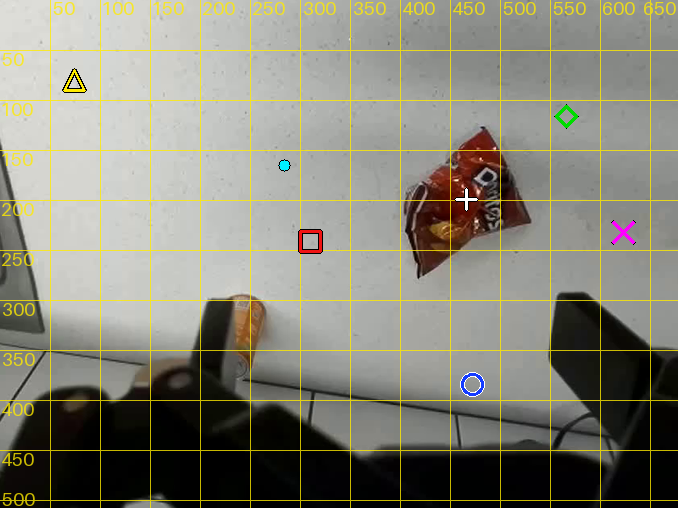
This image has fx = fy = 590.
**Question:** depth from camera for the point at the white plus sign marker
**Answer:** 60.0 cm.

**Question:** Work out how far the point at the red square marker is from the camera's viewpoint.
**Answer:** 68.7 cm.

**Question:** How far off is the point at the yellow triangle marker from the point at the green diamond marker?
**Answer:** 49.6 cm.

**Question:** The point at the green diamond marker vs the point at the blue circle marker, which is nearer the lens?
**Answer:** The point at the green diamond marker.

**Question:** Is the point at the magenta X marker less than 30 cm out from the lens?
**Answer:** No.

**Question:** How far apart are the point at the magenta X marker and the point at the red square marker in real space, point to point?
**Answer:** 32.9 cm.

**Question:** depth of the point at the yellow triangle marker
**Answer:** 60.5 cm.

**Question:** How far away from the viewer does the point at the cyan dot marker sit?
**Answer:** 63.7 cm.

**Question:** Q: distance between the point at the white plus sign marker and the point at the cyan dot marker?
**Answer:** 19.2 cm.

